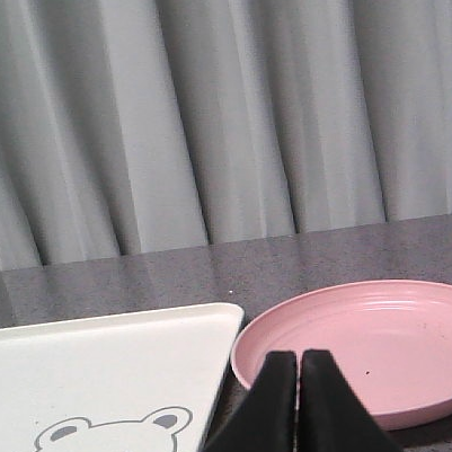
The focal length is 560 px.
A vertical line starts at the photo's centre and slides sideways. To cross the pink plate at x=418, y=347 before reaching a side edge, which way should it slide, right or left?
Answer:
right
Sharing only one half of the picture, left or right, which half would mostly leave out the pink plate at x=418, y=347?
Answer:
left
